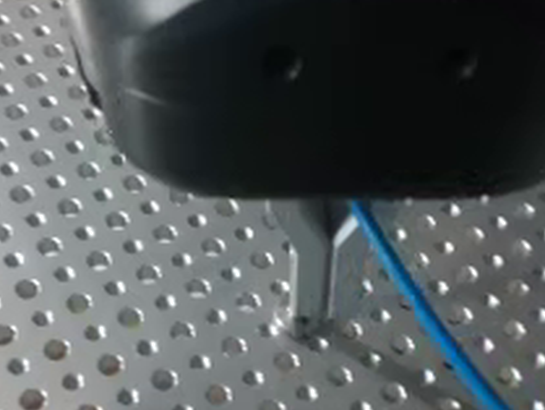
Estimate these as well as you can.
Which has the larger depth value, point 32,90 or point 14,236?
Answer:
Point 32,90
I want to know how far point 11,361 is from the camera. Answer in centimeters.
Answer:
27.7 cm
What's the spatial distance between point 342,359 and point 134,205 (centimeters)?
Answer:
10.5 cm
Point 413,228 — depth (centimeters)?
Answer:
32.8 cm
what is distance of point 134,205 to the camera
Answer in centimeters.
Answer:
32.2 cm
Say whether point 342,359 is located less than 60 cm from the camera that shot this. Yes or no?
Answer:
Yes
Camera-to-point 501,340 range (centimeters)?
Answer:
30.0 cm
